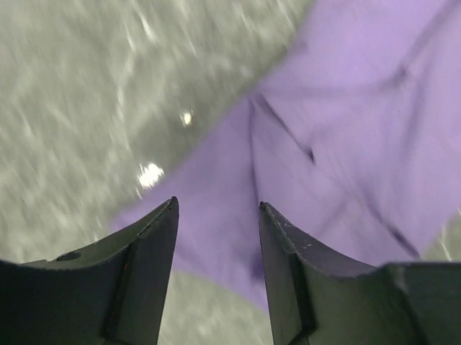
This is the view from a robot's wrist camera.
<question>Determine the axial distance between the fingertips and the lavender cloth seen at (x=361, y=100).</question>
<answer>11.8 centimeters</answer>
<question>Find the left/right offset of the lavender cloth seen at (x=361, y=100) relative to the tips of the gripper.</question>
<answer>11.5 centimeters right</answer>
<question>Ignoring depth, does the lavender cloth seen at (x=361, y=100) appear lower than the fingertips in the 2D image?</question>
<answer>no</answer>
